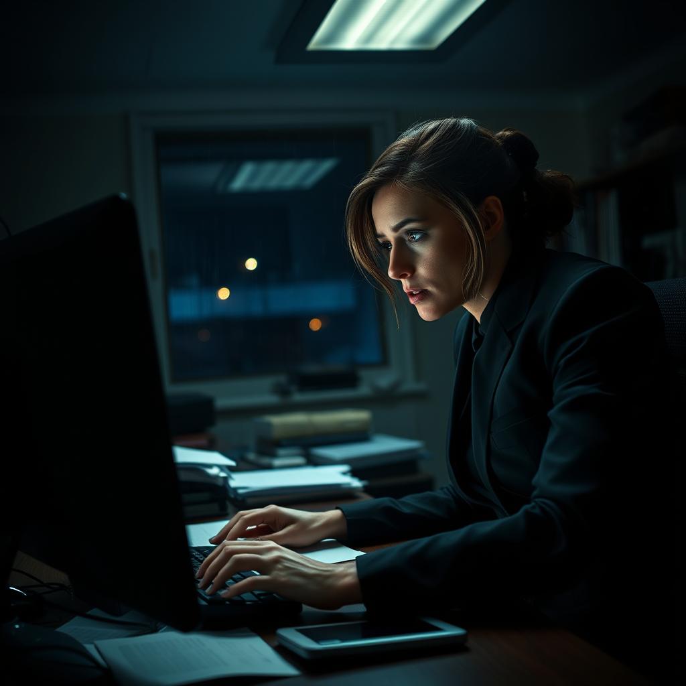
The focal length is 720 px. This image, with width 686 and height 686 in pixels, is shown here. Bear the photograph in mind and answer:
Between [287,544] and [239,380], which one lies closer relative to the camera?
[287,544]

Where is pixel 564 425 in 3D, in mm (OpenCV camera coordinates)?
(250, 93, 818)

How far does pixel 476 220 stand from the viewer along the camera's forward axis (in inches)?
44.1

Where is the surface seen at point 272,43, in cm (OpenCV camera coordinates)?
(-28, -117, 283)

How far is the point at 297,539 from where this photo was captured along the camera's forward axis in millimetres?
1033

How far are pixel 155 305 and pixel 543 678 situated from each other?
9.68 ft

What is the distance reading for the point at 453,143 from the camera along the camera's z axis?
1138mm

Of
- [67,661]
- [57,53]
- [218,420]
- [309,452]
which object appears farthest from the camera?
[218,420]

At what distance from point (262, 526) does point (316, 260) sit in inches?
104

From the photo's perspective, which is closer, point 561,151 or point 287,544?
point 287,544

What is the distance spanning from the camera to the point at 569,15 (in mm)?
2748

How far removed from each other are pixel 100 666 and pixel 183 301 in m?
2.88

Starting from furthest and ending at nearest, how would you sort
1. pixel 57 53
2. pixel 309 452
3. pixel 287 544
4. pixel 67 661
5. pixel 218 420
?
1. pixel 218 420
2. pixel 57 53
3. pixel 309 452
4. pixel 287 544
5. pixel 67 661

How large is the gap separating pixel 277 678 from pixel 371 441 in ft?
4.95

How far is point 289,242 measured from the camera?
11.7ft

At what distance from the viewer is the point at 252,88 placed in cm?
338

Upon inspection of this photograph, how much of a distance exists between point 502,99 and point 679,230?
110cm

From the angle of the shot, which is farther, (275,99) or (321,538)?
(275,99)

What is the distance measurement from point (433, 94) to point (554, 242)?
944 mm

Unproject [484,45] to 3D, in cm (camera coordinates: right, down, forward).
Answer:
(58, -123, 300)

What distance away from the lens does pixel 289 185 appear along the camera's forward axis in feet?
11.8

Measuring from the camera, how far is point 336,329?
11.9ft

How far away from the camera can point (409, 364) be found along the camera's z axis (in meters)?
3.59
